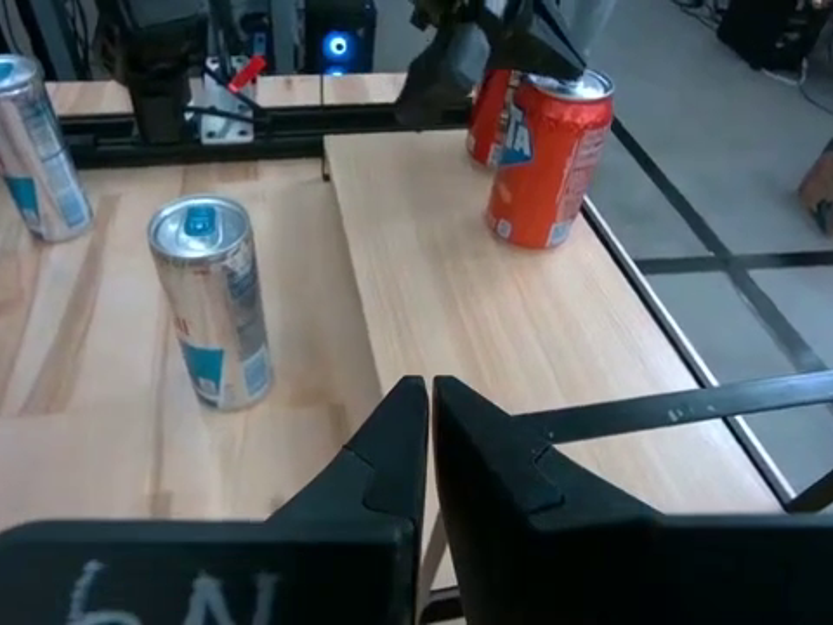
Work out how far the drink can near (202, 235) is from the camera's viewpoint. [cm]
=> It's roughly 28.4 centimetres from the lens.
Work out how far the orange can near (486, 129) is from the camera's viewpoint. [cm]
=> It's roughly 47.2 centimetres from the lens.
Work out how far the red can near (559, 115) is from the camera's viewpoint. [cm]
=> It's roughly 35.0 centimetres from the lens.
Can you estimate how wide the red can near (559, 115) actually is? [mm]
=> roughly 65 millimetres
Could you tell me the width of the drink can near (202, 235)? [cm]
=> It's about 4.6 centimetres across.
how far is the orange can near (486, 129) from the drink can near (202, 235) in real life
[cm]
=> Estimated: 28.2 centimetres.
